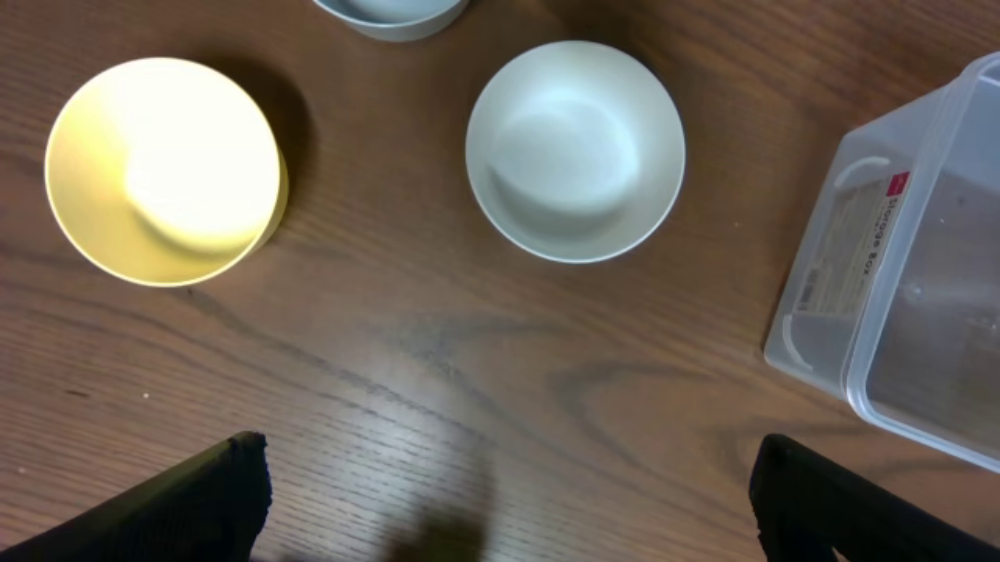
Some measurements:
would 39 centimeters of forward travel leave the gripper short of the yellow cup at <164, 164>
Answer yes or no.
No
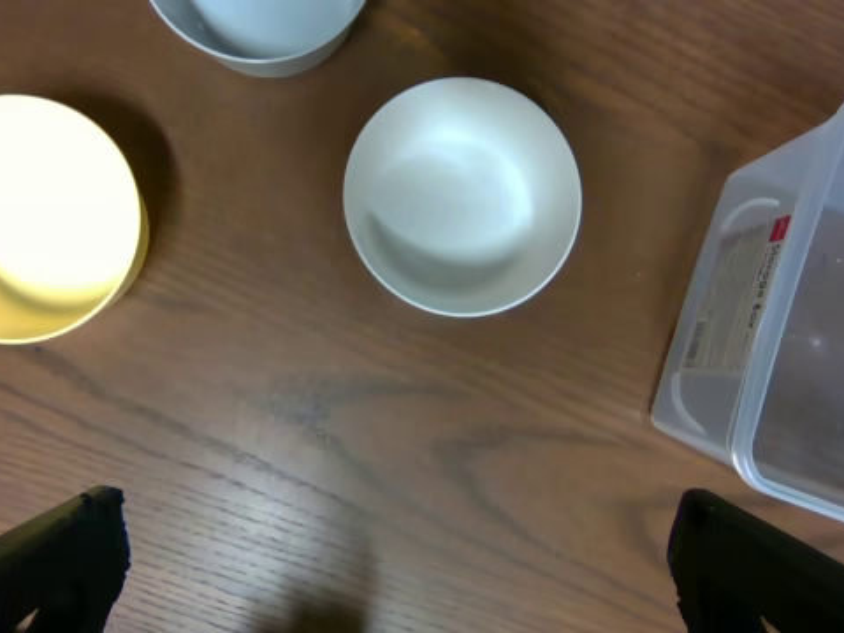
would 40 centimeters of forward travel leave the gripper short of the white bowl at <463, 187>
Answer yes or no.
No
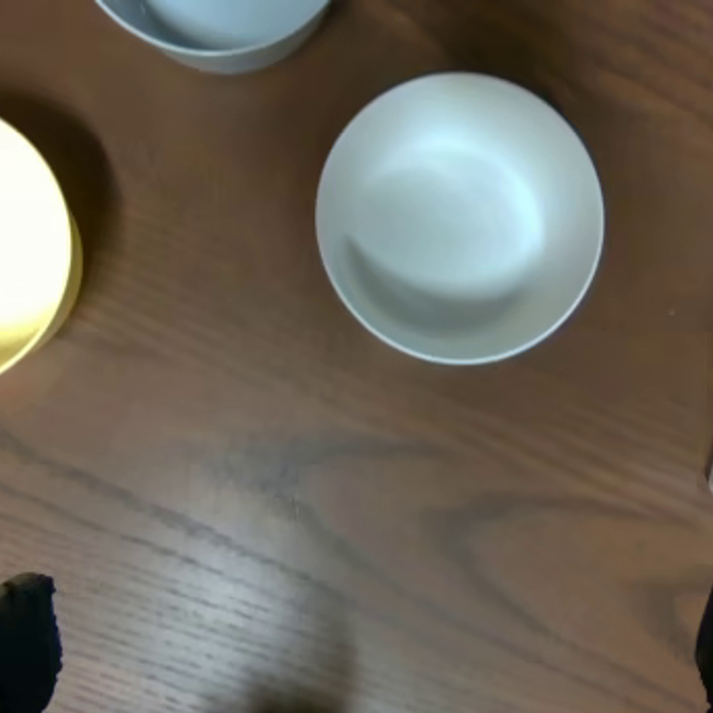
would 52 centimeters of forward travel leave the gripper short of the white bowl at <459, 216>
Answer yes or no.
No
